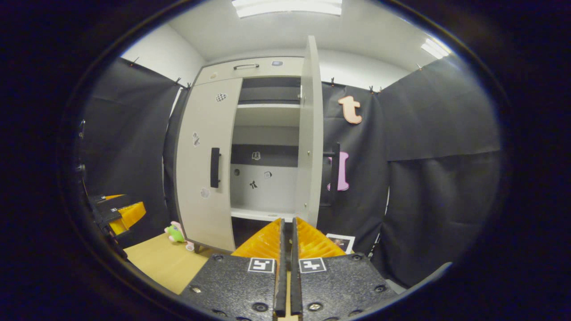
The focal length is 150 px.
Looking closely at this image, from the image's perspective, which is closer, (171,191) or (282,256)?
(282,256)

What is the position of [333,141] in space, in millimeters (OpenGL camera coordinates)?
(336, 180, -977)

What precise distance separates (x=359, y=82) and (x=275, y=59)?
992 mm

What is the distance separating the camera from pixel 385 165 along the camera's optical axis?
92.8 centimetres

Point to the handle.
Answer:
[335, 174]

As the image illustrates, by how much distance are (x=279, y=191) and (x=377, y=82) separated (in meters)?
1.451

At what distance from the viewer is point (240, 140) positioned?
0.753 metres

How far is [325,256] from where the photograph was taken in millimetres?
71

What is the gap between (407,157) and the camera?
70.6 centimetres

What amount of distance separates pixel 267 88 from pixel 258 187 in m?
0.575

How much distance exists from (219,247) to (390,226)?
3.862 feet

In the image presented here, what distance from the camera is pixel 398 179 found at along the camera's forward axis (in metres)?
0.800

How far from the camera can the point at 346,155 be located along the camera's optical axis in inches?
37.87

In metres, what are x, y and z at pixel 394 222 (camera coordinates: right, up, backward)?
(0.829, -0.513, -0.783)

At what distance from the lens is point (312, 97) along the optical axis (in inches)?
8.42

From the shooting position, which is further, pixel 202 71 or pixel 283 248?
pixel 202 71

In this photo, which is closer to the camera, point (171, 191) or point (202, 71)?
point (202, 71)

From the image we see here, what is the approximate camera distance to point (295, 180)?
752 mm
